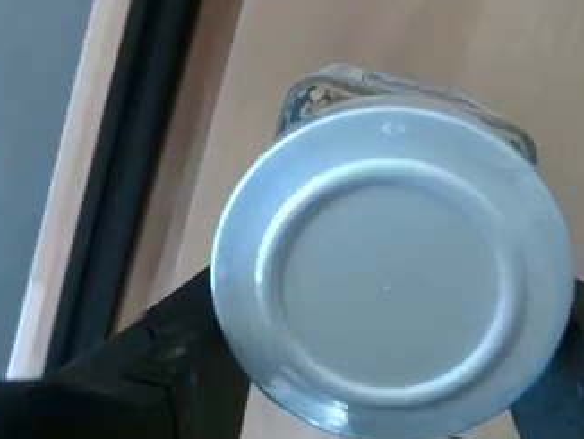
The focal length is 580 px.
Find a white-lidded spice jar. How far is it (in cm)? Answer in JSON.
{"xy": [391, 269], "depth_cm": 7.2}
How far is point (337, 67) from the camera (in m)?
0.179
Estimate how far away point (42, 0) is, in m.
0.239
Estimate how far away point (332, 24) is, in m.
0.182
